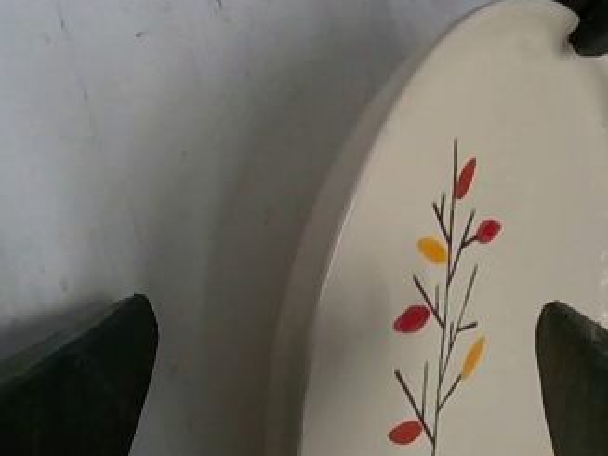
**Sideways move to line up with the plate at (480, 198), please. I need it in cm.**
Maybe 3.6 cm to the right.

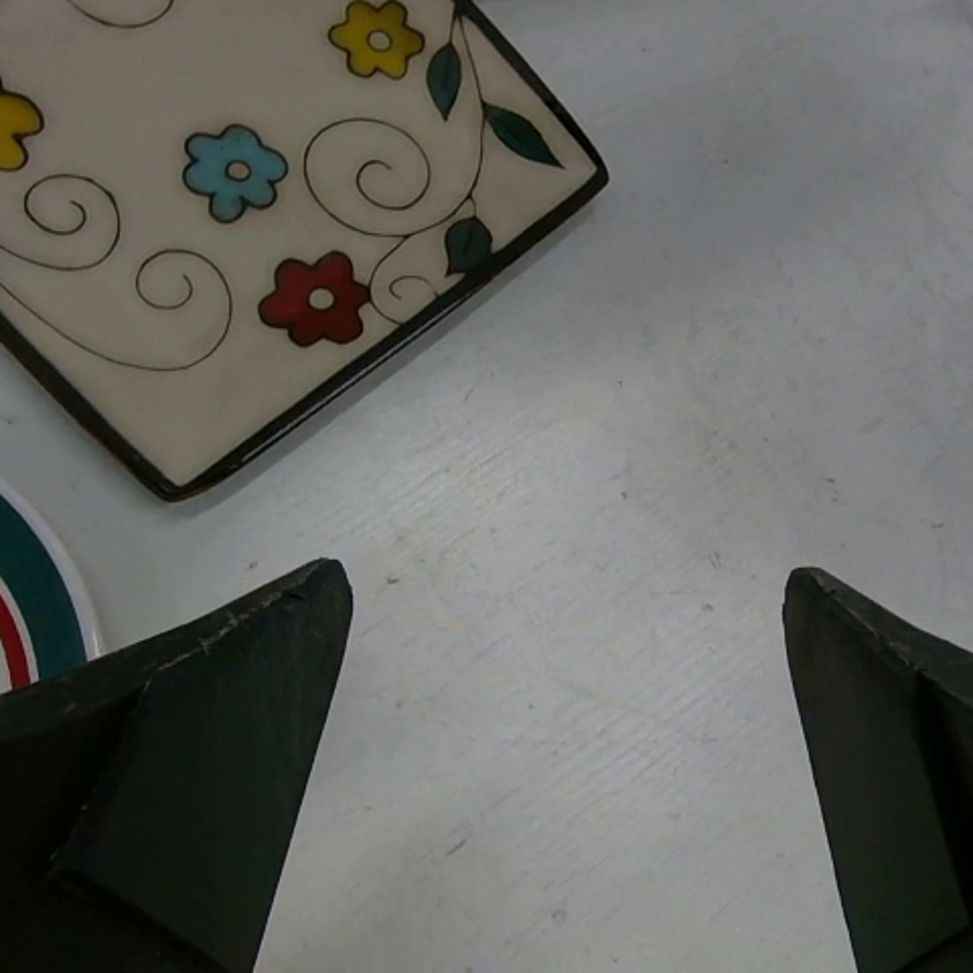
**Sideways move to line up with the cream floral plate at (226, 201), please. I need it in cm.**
Maybe 12.7 cm to the left.

